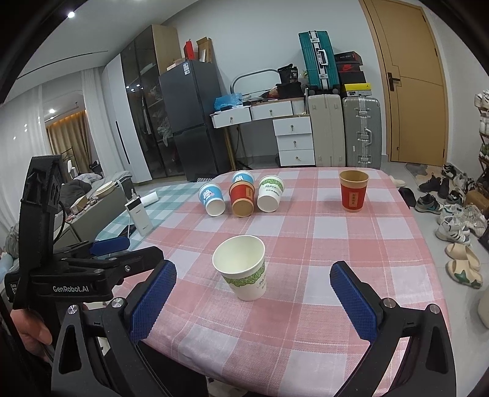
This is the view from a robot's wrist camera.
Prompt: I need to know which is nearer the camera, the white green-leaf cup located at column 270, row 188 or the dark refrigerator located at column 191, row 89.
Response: The white green-leaf cup, I think.

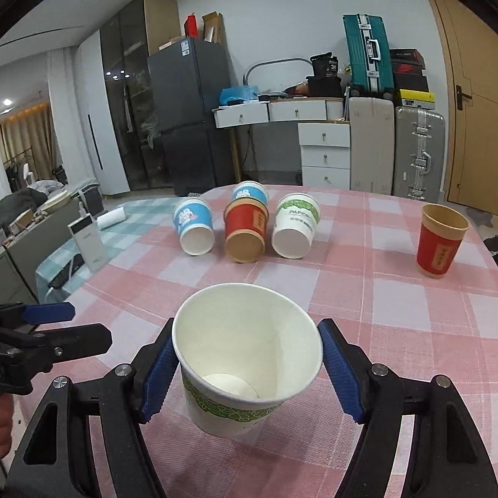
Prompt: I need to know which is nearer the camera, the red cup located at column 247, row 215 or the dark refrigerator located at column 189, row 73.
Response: The red cup, I think.

